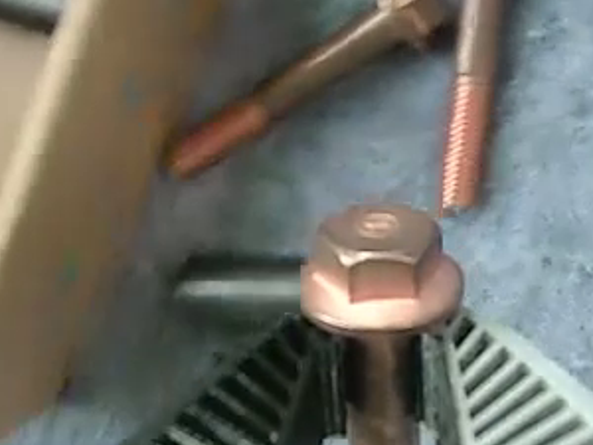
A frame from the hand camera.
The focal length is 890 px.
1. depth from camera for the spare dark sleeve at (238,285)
20.3 centimetres
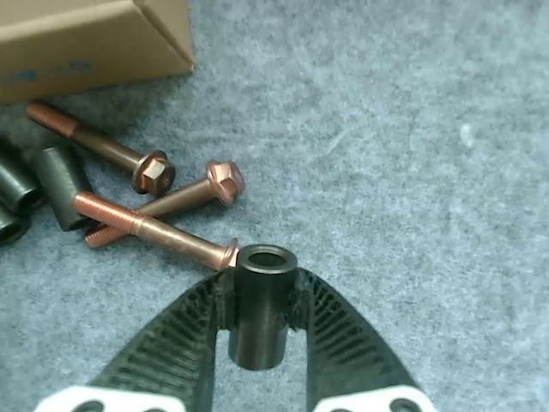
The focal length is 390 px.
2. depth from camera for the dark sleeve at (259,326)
11.3 centimetres
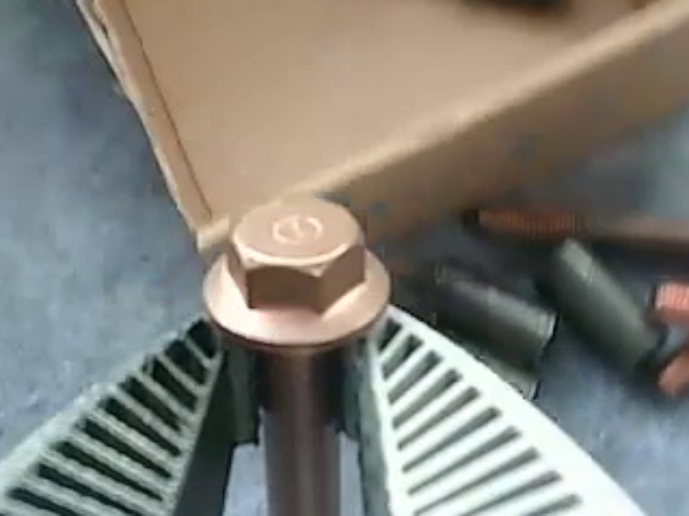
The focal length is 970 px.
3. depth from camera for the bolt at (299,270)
11.0 centimetres
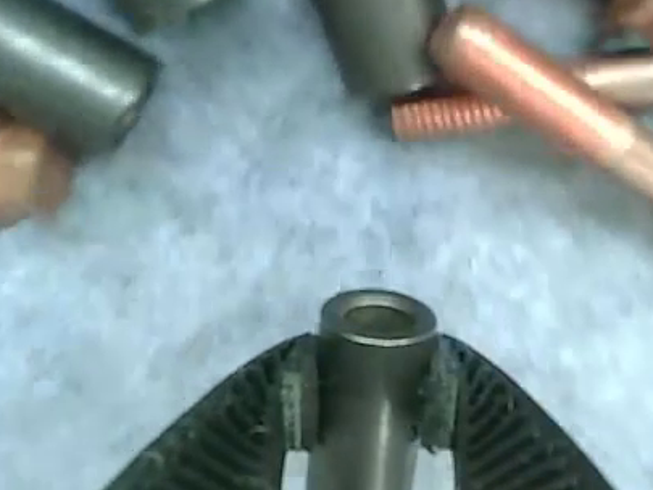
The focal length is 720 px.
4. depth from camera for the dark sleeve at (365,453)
11.6 centimetres
